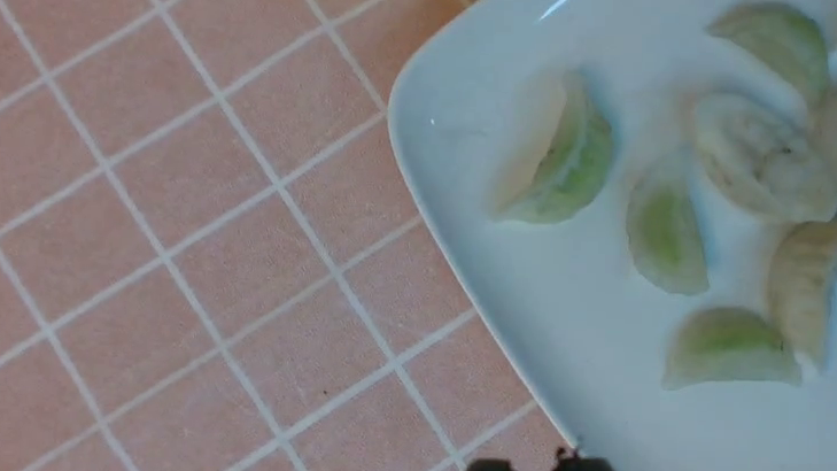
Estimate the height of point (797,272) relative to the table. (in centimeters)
2.2 cm

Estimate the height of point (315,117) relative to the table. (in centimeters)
0.0 cm

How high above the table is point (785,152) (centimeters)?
2.2 cm

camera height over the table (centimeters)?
37.2 cm

